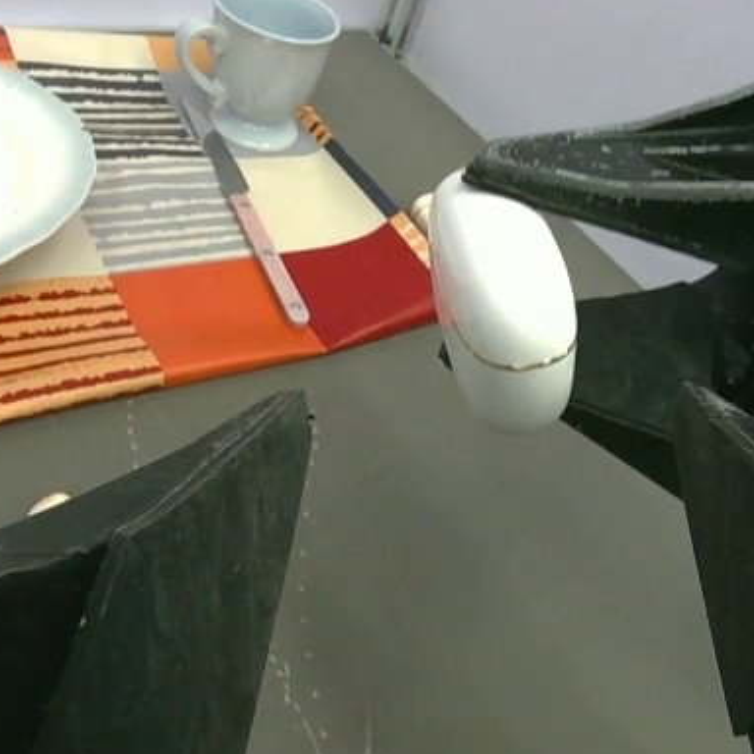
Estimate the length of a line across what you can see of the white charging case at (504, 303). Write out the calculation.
Physical size ≈ 4.7 cm
Opposite edges: (482, 190), (530, 431)
Size in pixels = √((530 - 482)² + (431 - 190)²) = 246 px
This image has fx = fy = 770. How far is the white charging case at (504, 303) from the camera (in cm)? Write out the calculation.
Distance = focal length × physical size / size in pixels = 770 × 4.7 / 246 = 14.7 cm
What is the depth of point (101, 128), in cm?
50.1
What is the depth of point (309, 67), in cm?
52.4
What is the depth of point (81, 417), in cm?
35.6
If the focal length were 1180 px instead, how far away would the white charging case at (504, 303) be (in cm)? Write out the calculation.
Distance = focal length × physical size / size in pixels = 1180 × 4.7 / 246 = 22.5 cm
